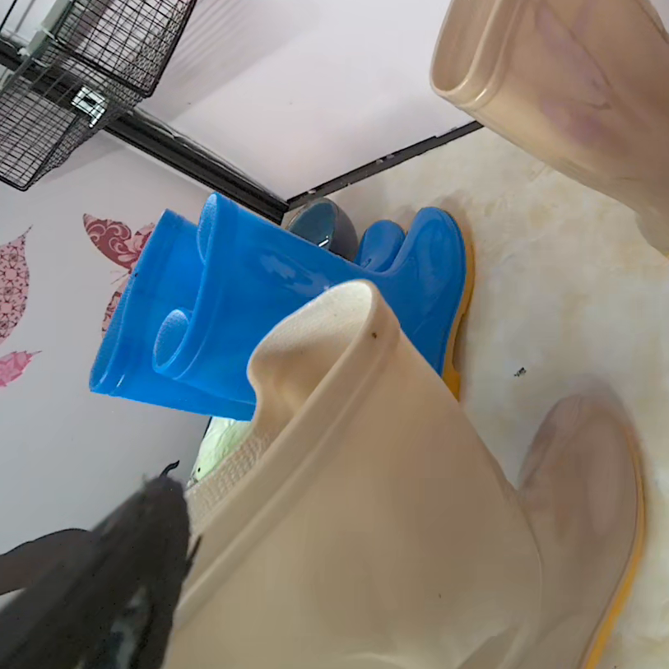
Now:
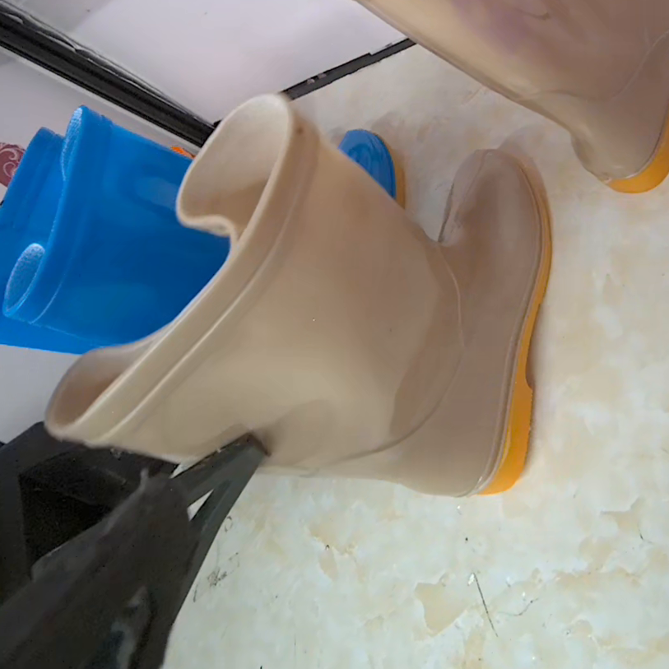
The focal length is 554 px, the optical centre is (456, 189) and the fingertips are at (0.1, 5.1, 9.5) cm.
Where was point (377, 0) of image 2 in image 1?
[481, 110]
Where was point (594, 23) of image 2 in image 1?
[656, 118]
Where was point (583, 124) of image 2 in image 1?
[649, 206]
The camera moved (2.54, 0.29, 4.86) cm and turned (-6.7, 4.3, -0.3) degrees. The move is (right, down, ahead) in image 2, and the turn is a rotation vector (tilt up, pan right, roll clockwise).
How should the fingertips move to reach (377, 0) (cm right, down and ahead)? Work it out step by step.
In image 1: (481, 110)
Lens distortion: small
With the camera's turn undone = (481, 110) rotated by (6.7, -4.3, 0.3) degrees = (440, 43)
Disparity in x = 440 - 377 = 63 px
Pixels from centre = 440 - 456 = -16 px
Depth = (focal length · move right - pixels from centre · move ahead) / disparity = (554 · 2.54 - (-16) · 4.86) / 63 = (1407.16 - (-77.76)) / 63 = 1484.92 / 63 = 23.6 cm
Right of the camera ≈ -3.4 cm
Down from the camera ≈ -7.5 cm
Offset = (right, down, depth) - fingertips = (-3.4, -7.5, 23.6) - (0.1, 5.1, 9.5) = (-3.5, -12.6, 14.1) cm
Between the fingers? no
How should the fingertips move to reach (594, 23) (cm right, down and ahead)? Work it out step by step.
In image 1: (656, 118)
Lens distortion: small, but non-square pixels can throw off triangulation
Estimated depth ≈ 31.3 cm
Right of the camera ≈ 7.8 cm
Down from the camera ≈ -8.7 cm
Offset = (right, down, depth) - fingertips = (7.8, -8.7, 31.3) - (0.1, 5.1, 9.5) = (7.7, -13.8, 21.8) cm
Between the fingers? no
